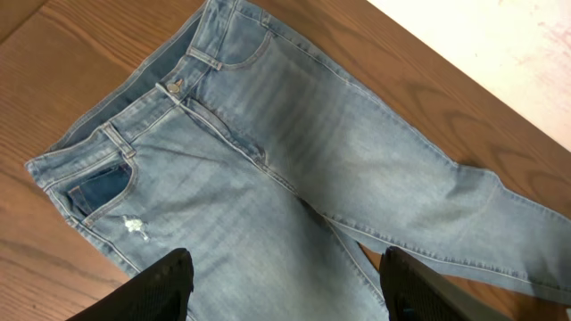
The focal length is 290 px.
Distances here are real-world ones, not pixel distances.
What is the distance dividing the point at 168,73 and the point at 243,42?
124mm

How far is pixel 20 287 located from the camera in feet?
1.08

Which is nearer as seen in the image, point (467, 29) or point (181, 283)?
point (181, 283)

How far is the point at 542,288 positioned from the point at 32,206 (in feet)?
2.60

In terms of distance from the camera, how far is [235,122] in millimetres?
426

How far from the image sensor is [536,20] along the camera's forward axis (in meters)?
0.42

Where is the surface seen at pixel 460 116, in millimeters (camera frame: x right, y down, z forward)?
(319, -82, 529)

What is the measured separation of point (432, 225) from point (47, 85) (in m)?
0.60

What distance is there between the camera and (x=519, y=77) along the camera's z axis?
50.1 centimetres

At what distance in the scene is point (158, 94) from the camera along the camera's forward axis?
0.41 meters

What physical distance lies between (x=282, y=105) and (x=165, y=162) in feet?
0.62

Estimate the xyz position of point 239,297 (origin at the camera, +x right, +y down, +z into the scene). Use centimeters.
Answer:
(-6.4, 18.2, 38.5)

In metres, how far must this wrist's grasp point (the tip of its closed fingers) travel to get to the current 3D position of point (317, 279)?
0.35

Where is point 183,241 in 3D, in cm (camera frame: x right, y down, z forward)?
(-13.7, 10.6, 38.0)

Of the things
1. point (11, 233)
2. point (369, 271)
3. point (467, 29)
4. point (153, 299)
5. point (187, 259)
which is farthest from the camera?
point (467, 29)

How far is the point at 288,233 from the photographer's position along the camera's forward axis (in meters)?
0.42

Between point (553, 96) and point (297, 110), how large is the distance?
1.481 feet

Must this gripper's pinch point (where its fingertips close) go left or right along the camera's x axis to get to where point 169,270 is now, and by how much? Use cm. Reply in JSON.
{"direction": "left", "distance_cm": 3.1}

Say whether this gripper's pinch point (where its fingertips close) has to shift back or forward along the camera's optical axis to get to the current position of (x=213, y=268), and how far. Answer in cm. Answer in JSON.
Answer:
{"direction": "forward", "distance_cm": 28.9}

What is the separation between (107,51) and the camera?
40.0cm

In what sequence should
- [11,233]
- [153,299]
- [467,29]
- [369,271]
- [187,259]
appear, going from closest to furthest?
[153,299]
[187,259]
[11,233]
[369,271]
[467,29]

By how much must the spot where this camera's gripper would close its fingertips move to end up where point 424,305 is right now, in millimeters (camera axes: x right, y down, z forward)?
(34, 1, -27)

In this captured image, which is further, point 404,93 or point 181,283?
point 404,93

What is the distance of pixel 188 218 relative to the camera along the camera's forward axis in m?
0.39

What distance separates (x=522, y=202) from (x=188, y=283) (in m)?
0.64

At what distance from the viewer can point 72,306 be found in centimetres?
33.9

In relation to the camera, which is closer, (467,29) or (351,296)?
(351,296)
